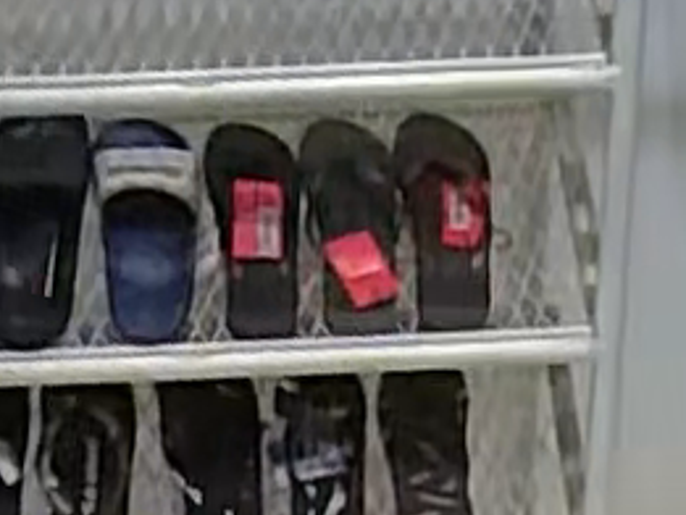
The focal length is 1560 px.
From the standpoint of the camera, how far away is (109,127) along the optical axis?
1.562 m

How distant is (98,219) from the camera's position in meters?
1.569

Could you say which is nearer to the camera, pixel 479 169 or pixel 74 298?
pixel 74 298

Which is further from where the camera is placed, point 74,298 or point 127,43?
point 127,43

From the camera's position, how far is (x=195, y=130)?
5.332ft

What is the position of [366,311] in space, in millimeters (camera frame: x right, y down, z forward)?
(23, 54, 1558)

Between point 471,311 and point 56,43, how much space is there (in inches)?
19.84

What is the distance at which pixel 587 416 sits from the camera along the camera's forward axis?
64.74 inches

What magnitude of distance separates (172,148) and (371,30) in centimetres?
23.5

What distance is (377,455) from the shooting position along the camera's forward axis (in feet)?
5.716

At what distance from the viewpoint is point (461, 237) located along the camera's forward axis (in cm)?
163.4

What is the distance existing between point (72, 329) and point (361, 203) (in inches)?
13.48

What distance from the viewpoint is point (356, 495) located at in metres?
1.700

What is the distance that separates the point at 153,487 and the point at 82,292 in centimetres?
25.0

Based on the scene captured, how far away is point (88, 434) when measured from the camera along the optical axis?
166.5 centimetres

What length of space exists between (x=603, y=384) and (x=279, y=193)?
39.7 centimetres

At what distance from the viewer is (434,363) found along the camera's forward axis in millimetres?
1534

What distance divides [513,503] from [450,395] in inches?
5.62

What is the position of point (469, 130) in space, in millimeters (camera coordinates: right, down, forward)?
(132, -134, 1639)

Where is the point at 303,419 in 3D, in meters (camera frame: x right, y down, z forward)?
(-0.043, 0.174, 1.686)
